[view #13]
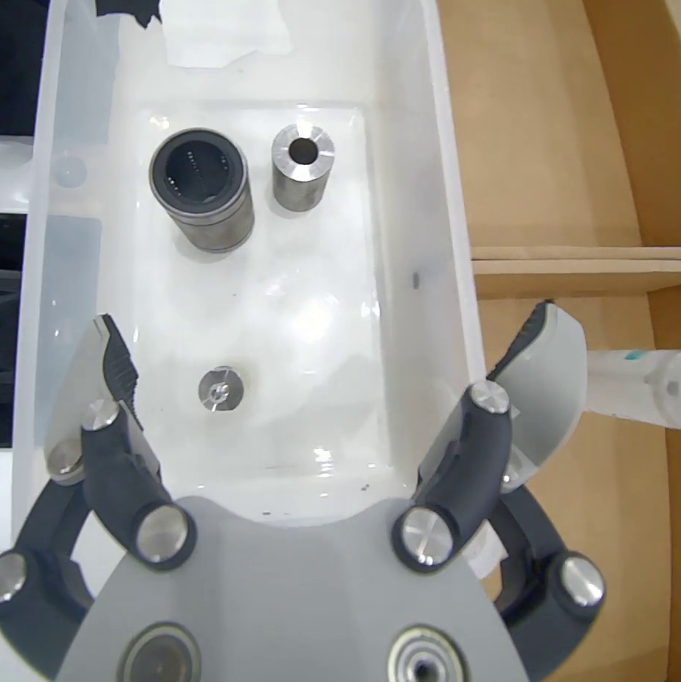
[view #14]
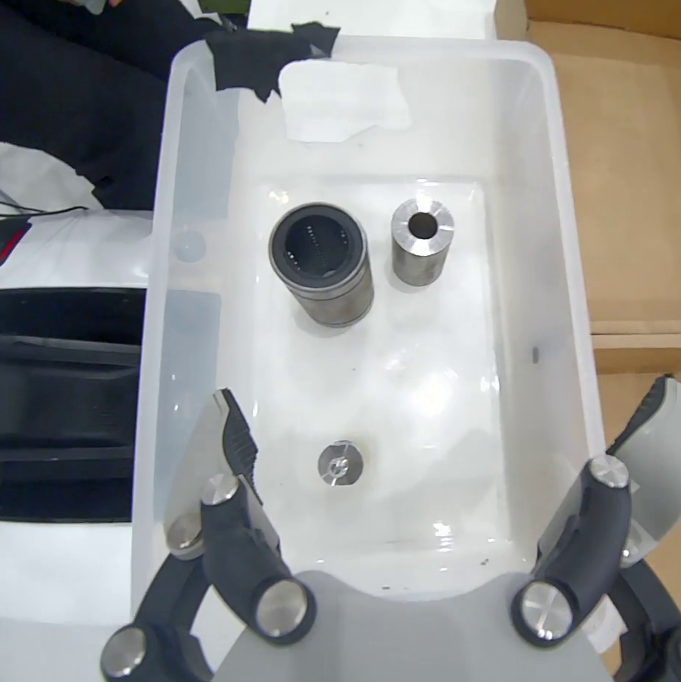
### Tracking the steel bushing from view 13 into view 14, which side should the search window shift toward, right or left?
right

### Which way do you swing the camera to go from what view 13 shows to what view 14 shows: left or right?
left

